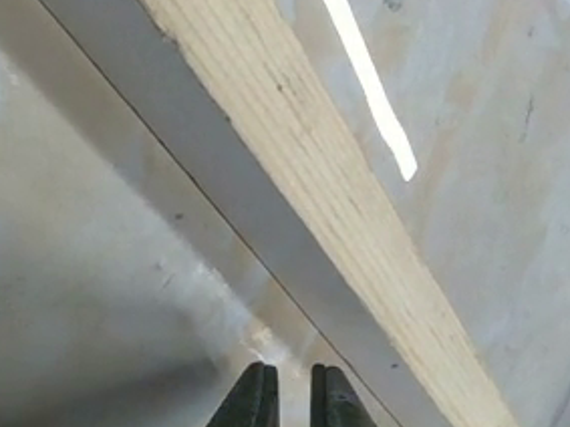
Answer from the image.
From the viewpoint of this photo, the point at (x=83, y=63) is 11.6 centimeters away.
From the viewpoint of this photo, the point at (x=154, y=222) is 13.2 centimeters away.
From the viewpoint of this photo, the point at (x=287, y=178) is 12.1 centimeters away.
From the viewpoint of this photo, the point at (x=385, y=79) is 16.8 centimeters away.
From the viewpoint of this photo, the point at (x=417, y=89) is 17.7 centimeters away.
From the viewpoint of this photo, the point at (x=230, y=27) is 10.7 centimeters away.
